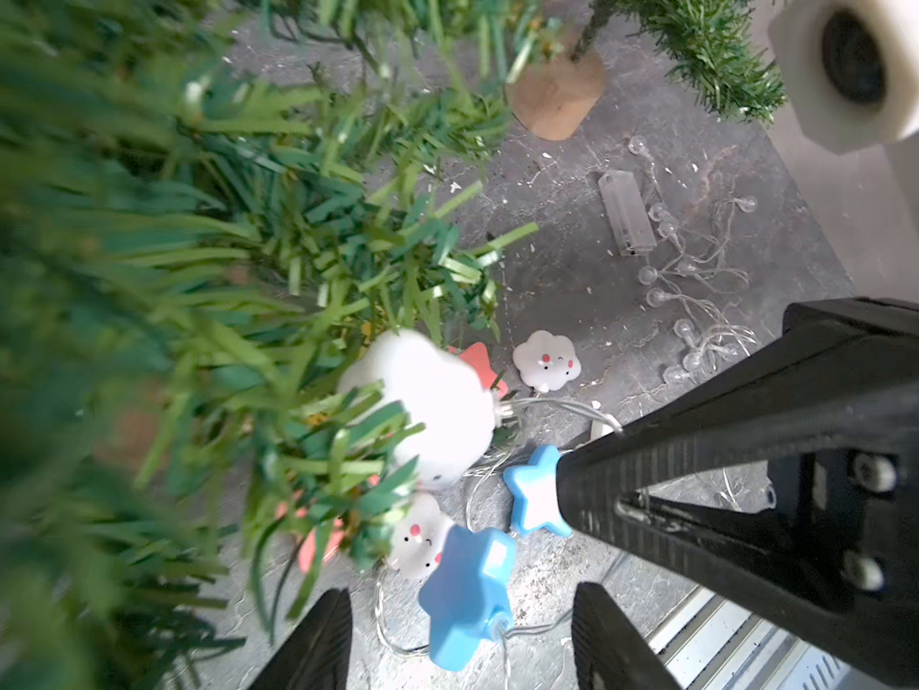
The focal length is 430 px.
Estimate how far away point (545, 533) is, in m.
0.300
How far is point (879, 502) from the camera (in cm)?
8.3
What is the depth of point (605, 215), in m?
0.415
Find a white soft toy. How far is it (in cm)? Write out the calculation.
Pixel: (548, 361)
Endpoints: (533, 333), (559, 388)
Apparent size = sqrt((559 - 533)**2 + (388 - 333)**2) = 61 px
Physical size ~ 4.5 cm
Distance from the camera = focal length * physical size / apparent size = 430 * 4.5 / 61 = 31.7 cm
